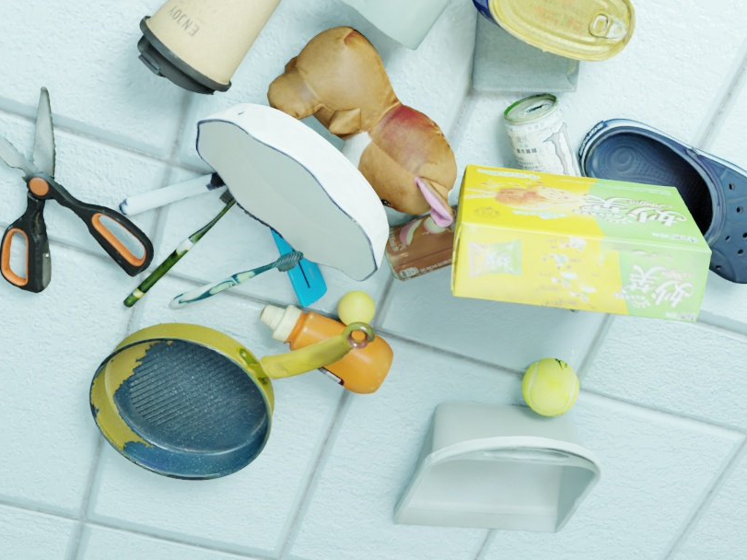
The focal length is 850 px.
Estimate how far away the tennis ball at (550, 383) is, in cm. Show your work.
Opposite edges: (550, 357), (550, 417)
Actual span across the view ~ 6.8 cm
Span in the image = 417 - 357 = 60 px
Distance = focal length * actual span / span in the image = 850 * 6.8 / 60 = 96.3 cm
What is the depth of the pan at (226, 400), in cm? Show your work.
Opposite edges: (123, 341), (377, 339)
Actual span across the view ~ 26.9 cm
Span in the image = sqrt((377 - 123)**2 + (341 - 339)**2) = 254 px
Distance = focal length * actual span / span in the image = 850 * 26.9 / 254 = 90.0 cm
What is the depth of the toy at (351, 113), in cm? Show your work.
Opposite edges: (284, 68), (454, 216)
Actual span across the view ~ 20.5 cm
Span in the image = sqrt((454 - 284)**2 + (216 - 68)**2) = 225 px
Distance = focal length * actual span / span in the image = 850 * 20.5 / 225 = 77.4 cm
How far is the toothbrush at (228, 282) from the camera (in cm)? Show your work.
Opposite edges: (171, 306), (302, 256)
Actual span across the view ~ 14.4 cm
Span in the image = sqrt((302 - 171)**2 + (306 - 256)**2) = 140 px
Distance = focal length * actual span / span in the image = 850 * 14.4 / 140 = 87.4 cm
